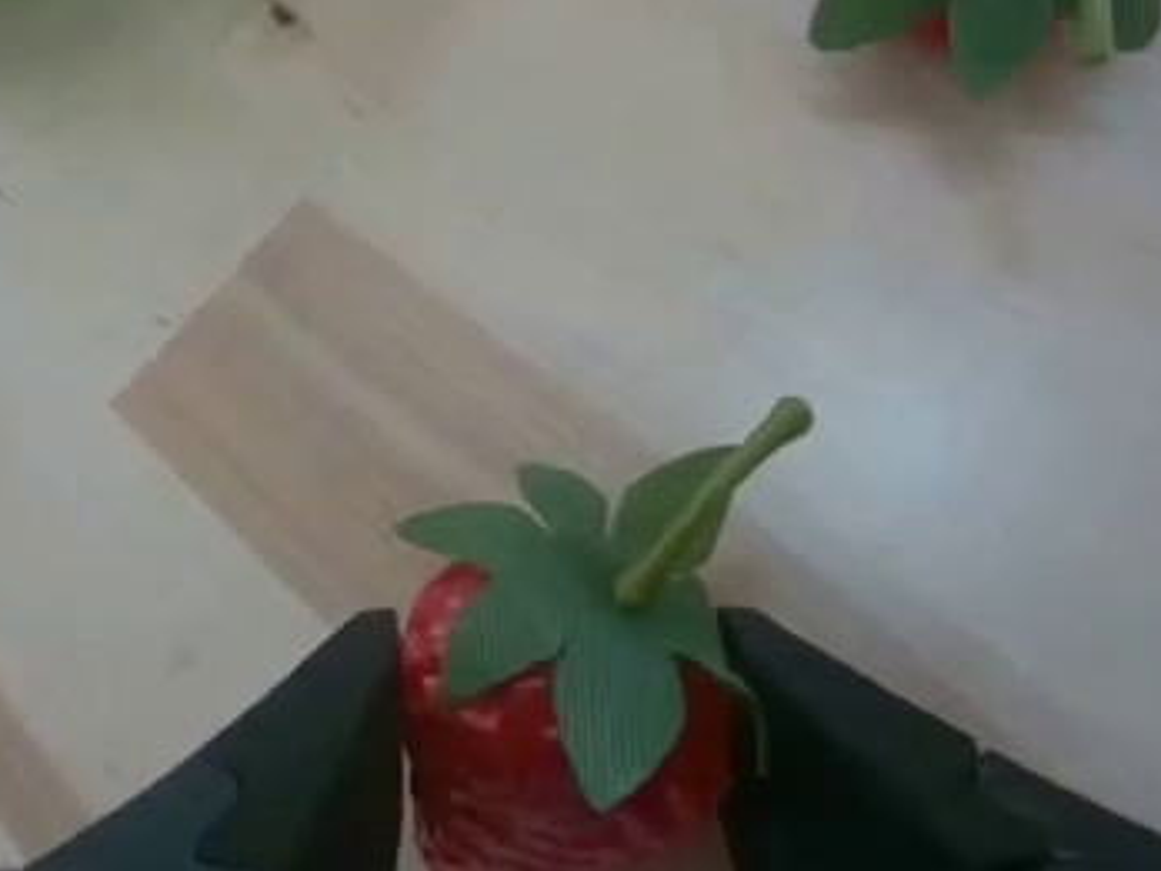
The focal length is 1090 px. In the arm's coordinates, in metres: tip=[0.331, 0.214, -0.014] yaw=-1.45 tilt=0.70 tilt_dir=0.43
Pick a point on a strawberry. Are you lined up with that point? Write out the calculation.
Strawberry: at (548, 739)
Where the gripper would land, going straight down: (561, 652)
Error right in the picture ≈ 0.001 m
Error up in the picture ≈ -0.010 m
Picture right, in the arm's axes = (cos(yaw), sin(yaw)) = (cos(-1.45), sin(-1.45)) = (0.121, -0.993)
Picture up, in the arm's axes = (-sin(yaw), cos(yaw)) = (0.993, 0.121)
Move = error right × picture right + error up × picture up = 0.001 × (0.121, -0.993) + (-0.010) × (0.993, 0.121) = (-0.010, -0.002) m
Goal = tip + move = (0.331, 0.214) + (-0.010, -0.002) = (0.321, 0.212) m
Length of the move = √((-0.010)² + (-0.002)²) = 0.010 m
Lined up (within 0.02 m)? 0.010 < 0.02, so yes
